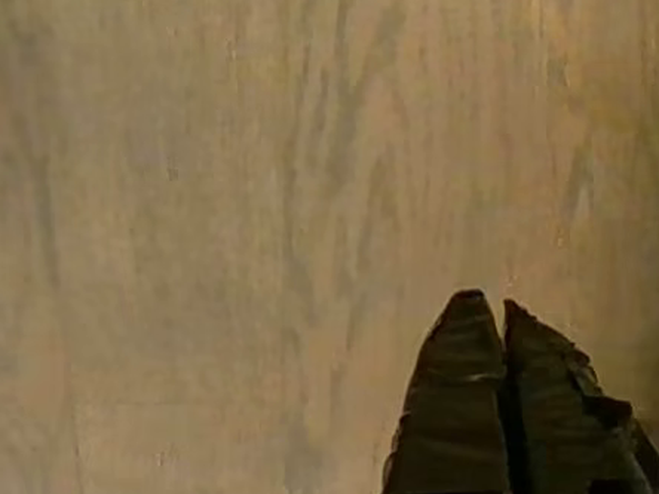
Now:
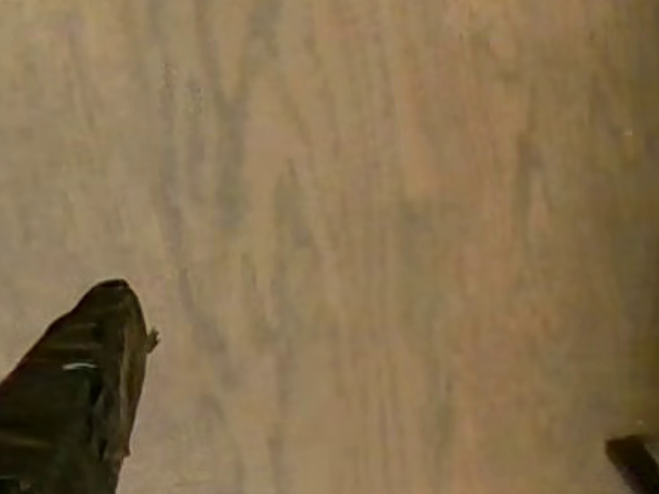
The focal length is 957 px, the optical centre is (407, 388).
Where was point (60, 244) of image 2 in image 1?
[196, 184]
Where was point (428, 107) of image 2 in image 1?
[505, 118]
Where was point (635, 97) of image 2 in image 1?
out of view
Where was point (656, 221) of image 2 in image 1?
out of view
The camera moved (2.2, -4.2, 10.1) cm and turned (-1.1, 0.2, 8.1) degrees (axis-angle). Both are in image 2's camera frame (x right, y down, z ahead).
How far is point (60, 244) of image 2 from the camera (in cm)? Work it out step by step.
In image 1: (196, 184)
Lens distortion: small
Corrected for the turn = (196, 184) rotated by (1.1, -0.2, -8.1) degrees = (164, 197)
Shift in x = 164 − 60 = 104 px
Pixels from centre = 164 − 407 = -243 px
Depth = (focal length × move right − pixels from centre × move ahead) ÷ shift = (957 × 2.2 − (-243) × 10.1) ÷ 104 = (2105.4 − (-2454.3)) ÷ 104 = 4559.7 ÷ 104 = 43.8 cm
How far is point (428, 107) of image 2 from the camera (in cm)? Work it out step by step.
In image 1: (505, 118)
Lens distortion: small
Corrected for the turn = (505, 118) rotated by (1.1, -0.2, -8.1) degrees = (462, 87)
Shift in x = 462 − 428 = 34 px
Pixels from centre = 462 − 407 = 55 px
Depth = (focal length × move right − pixels from centre × move ahead) ÷ shift = (957 × 2.2 − 55 × 10.1) ÷ 34 = (2105.4 − 555.5) ÷ 34 = 1549.9 ÷ 34 = 45.6 cm
